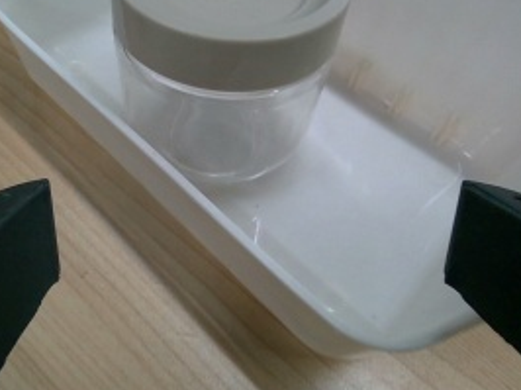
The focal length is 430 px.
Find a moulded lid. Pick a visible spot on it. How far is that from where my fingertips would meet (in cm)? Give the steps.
Where the fingertips would meet: at (246, 197), depth ≈ 11.2 cm
Moulded lid: at (230, 4), depth ≈ 13.6 cm
Forward = object depth - fingertip depth = 13.6 - 11.2 = 2.4 cm
Right of the fingertips ≈ -0.3 cm
Down from the fingertips ≈ -6.0 cm
Total distance = √(forward² + right² + down²) = √(2.4² + (-0.3)² + (-6.0)²) = 6.5 cm
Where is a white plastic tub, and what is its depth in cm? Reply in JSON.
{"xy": [476, 91], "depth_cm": 18.8}
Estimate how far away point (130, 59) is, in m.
0.14
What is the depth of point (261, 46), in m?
0.12
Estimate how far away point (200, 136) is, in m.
0.16
